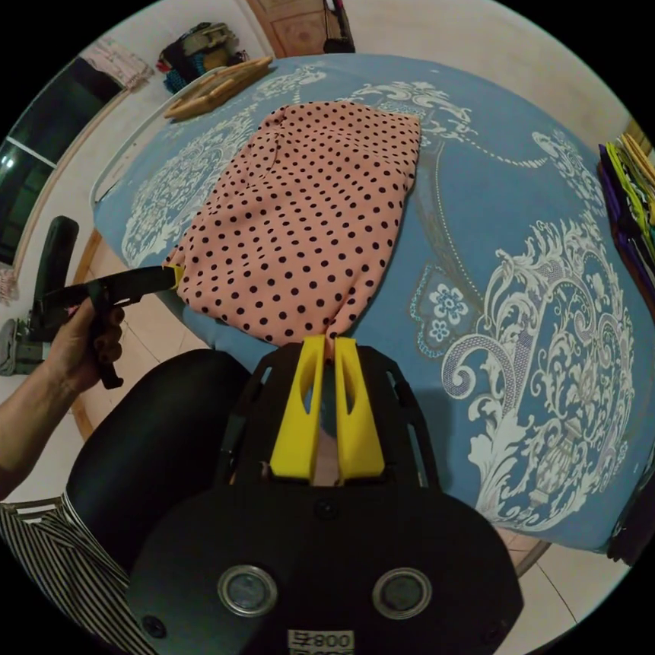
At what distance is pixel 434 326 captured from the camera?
8.57 inches

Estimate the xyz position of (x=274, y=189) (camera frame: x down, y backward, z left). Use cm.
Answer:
(-19.4, -26.3, 7.4)

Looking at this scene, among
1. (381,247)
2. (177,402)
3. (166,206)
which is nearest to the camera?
(177,402)

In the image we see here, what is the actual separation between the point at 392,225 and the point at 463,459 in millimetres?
279

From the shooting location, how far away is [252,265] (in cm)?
23.2

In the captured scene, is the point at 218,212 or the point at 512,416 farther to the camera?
the point at 218,212

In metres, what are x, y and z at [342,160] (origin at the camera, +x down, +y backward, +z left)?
(-0.239, -0.254, -0.021)

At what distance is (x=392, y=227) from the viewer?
0.764 ft

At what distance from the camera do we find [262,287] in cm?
22.9

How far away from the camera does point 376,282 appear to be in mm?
226

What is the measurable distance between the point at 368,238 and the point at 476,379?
197 millimetres

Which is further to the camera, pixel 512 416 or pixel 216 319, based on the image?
pixel 216 319

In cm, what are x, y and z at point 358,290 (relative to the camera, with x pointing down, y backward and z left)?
(-4.0, -22.5, -3.3)

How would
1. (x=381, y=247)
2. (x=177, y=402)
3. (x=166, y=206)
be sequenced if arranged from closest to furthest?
(x=177, y=402) → (x=381, y=247) → (x=166, y=206)

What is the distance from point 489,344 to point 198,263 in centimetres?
37.0

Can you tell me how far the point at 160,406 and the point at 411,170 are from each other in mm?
423

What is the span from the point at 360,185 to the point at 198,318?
29.3 cm

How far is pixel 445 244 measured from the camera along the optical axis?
23.6 cm

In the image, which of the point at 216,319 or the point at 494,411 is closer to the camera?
the point at 494,411

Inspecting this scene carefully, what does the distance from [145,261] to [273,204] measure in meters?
0.33

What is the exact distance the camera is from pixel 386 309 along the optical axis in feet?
0.76

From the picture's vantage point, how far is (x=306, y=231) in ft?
0.80

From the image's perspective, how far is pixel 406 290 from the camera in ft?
0.76
